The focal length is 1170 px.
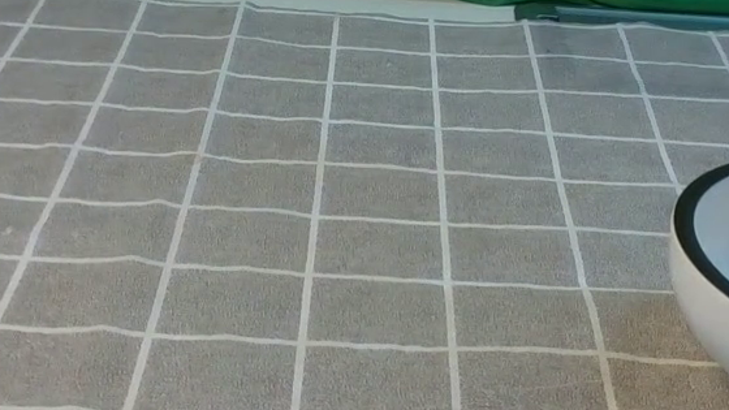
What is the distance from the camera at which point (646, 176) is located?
47.7cm

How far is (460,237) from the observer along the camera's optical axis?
431 mm

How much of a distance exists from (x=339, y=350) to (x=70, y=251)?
10.5 centimetres

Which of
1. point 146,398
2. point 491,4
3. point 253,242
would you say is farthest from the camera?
point 491,4

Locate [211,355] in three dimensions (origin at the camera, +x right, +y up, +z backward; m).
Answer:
(-0.047, -0.047, -0.363)

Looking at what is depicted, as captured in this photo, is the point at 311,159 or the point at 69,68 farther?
the point at 69,68

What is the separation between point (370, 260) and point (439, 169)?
76 millimetres

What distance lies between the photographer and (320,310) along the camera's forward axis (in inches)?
15.21

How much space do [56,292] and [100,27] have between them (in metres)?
0.22

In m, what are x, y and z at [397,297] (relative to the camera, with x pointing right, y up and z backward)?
(0.011, -0.031, -0.396)

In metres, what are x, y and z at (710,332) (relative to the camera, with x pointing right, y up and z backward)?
(0.097, -0.036, -0.326)

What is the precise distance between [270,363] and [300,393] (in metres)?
0.02

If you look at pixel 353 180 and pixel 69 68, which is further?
pixel 69 68

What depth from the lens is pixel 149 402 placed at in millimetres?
342

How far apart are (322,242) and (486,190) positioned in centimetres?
7.7

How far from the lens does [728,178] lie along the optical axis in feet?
1.22

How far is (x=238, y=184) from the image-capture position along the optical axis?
45.7cm

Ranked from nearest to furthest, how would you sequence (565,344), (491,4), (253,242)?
(565,344)
(253,242)
(491,4)

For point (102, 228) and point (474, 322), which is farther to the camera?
point (102, 228)

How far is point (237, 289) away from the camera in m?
0.39

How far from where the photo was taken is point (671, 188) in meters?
0.47

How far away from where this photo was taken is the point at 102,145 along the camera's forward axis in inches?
18.83

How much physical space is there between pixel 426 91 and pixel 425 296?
0.16m
